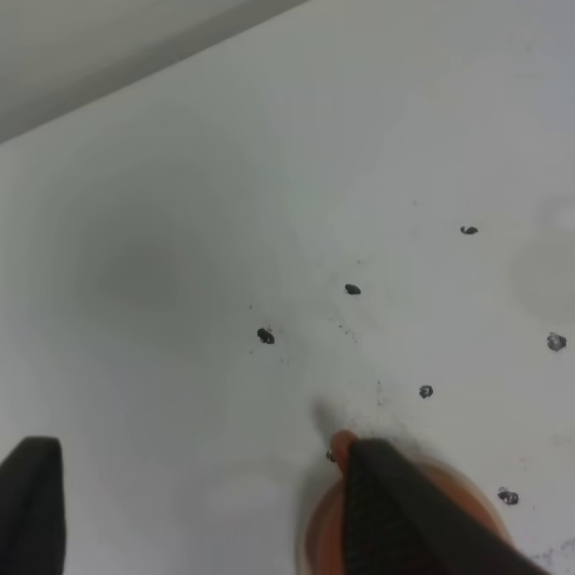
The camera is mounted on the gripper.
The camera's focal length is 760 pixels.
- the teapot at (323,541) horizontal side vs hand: right
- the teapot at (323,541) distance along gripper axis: 20 centimetres
